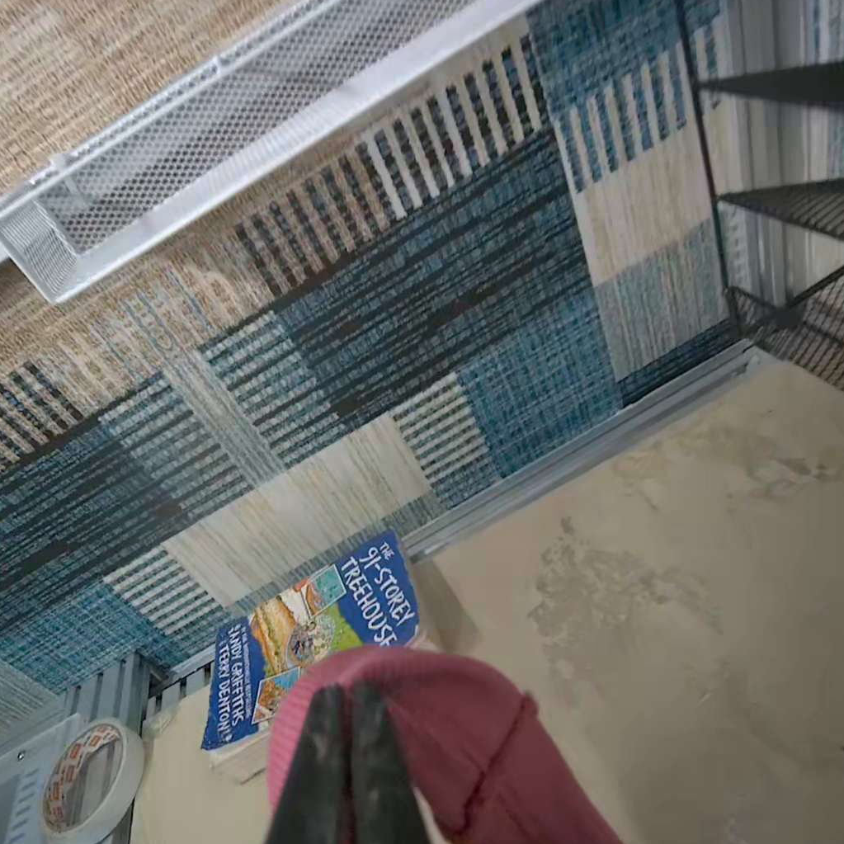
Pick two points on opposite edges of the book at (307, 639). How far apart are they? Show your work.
Physical size ≈ 19.5 cm
Edges: (210, 697), (410, 579)
Apparent size = √((410 - 210)² + (697 - 579)²) = 232 px
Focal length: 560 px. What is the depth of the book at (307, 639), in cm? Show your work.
Distance = focal length × physical size / apparent size = 560 × 19.5 / 232 = 47.1 cm
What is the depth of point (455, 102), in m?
0.40
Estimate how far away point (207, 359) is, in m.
0.46
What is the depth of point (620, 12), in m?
0.39
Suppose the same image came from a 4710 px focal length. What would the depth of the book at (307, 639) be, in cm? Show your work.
Distance = focal length × physical size / apparent size = 4710 × 19.5 / 232 = 395.9 cm
